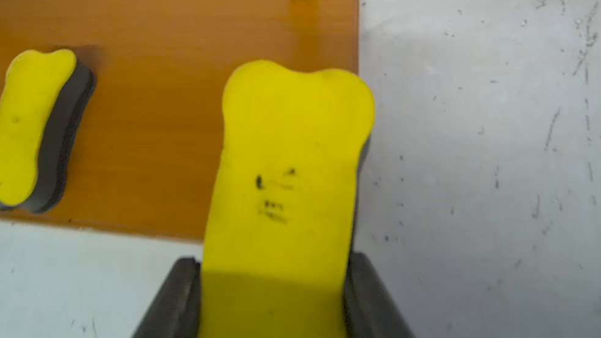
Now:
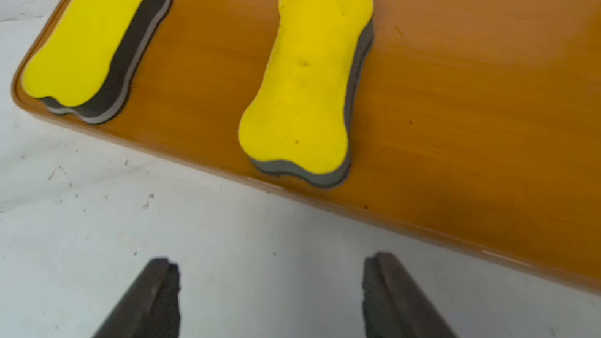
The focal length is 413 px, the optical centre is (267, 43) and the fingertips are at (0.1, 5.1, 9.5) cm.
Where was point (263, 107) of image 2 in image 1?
out of view
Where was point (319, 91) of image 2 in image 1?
[23, 140]
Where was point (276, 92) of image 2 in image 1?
out of view
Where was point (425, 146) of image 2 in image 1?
[119, 164]
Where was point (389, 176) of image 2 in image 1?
[89, 193]
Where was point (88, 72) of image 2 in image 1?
out of view
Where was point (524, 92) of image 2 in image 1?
[191, 108]
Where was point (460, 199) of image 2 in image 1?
[135, 199]
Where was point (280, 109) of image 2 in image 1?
out of view
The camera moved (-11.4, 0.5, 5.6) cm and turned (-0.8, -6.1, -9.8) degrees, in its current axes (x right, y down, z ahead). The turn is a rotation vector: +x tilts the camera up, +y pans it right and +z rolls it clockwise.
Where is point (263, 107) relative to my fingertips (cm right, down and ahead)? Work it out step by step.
In image 1: out of view, so can't triangulate
Depth ≈ 14.4 cm
Right of the camera = (x − centre x) × depth / focal length = (263 − 267) × 14.4 / 413 = -0.1 cm
Down from the camera = (y − centre y) × depth / focal length = (107 − 43) × 14.4 / 413 = 2.2 cm
From the fingertips = (right, down, depth) − fingertips = (-0.1, 2.2, 14.4) − (0.1, 5.1, 9.5) = (-0.2, -2.9, 4.9) cm
Would the fingertips close on that exact spot? no
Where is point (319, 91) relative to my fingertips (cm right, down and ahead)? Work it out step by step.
In image 1: (23, 140)
Lens distortion: small
With the camera's turn undone = (23, 140) rotated by (0.8, 6.1, 9.8) degrees = (68, 92)
Parallax in x = 68 − 319 = -251 px
Pixels from centre = 68 − 267 = -199 px
Depth = (focal length × move right − pixels from centre × move ahead) / parallax = (413 × (-11.4) − (-199) × 5.6) / (-251) = (-4708.2 − (-1114.4)) / (-251) = -3593.8 / (-251) = 14.3 cm
Right of the camera = (x − centre x) × depth / focal length = (319 − 267) × 14.3 / 413 = 1.8 cm
Down from the camera = (y − centre y) × depth / focal length = (91 − 43) × 14.3 / 413 = 1.7 cm
From the fingertips = (right, down, depth) − fingertips = (1.8, 1.7, 14.3) − (0.1, 5.1, 9.5) = (1.7, -3.4, 4.8) cm
Would the fingertips close on that exact spot? no
